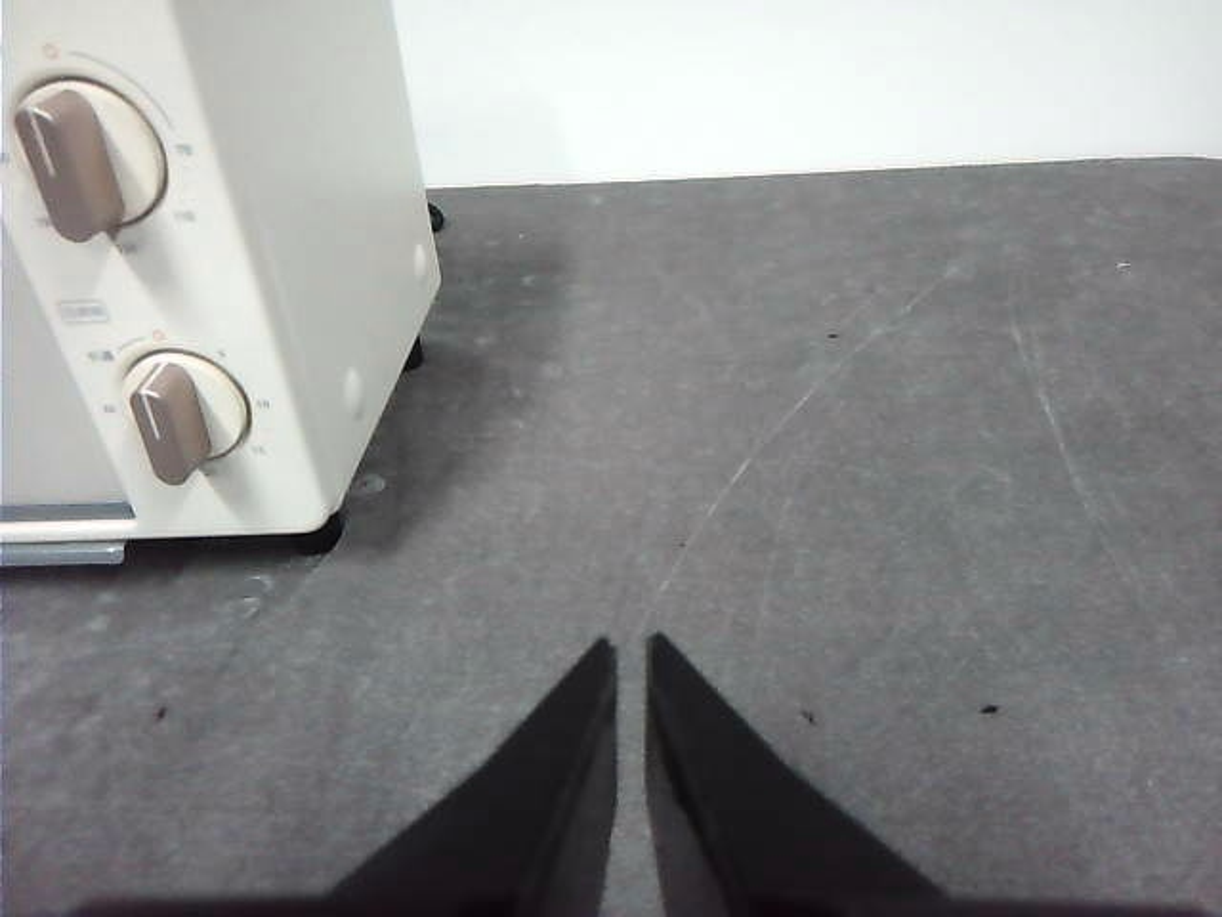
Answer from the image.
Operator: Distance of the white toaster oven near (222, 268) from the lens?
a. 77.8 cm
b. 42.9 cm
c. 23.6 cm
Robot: c
